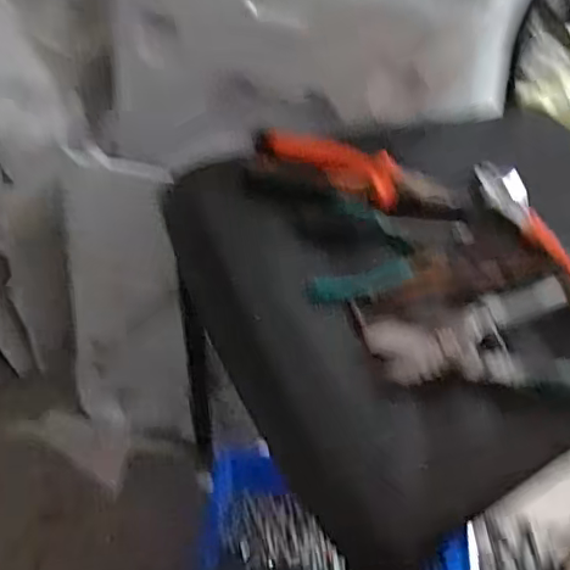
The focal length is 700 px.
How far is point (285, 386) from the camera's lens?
49.7 cm

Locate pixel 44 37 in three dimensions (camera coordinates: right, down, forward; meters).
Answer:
(-0.277, -0.289, 0.843)

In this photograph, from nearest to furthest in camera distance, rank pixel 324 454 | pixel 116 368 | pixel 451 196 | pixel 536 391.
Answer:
pixel 536 391, pixel 324 454, pixel 451 196, pixel 116 368

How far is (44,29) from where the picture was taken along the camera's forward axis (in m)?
0.831

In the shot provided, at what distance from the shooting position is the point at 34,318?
3.057 ft

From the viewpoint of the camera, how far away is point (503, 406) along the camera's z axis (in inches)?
18.46

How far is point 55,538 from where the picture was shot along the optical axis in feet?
3.355

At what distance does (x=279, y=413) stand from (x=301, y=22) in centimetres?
41.2

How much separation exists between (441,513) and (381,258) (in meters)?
0.199

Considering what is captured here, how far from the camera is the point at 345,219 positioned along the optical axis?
58.0cm

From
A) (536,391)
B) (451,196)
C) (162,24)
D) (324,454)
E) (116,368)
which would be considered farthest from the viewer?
(116,368)

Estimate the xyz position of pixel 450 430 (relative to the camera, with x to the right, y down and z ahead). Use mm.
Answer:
(117, 103, 487)

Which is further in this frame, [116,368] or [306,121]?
[116,368]

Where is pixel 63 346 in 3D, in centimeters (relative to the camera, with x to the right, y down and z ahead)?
(-28.0, 7.8, 94.1)

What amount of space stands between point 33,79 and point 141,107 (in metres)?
0.121

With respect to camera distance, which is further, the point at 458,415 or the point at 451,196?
the point at 451,196

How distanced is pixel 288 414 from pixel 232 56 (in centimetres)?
41.5

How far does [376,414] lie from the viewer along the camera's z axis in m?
0.491

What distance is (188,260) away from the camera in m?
0.630

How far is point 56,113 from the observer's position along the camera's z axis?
77.0 centimetres

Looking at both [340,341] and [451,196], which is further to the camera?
[451,196]

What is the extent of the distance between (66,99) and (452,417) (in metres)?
0.530

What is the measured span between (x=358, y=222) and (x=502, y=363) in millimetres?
175
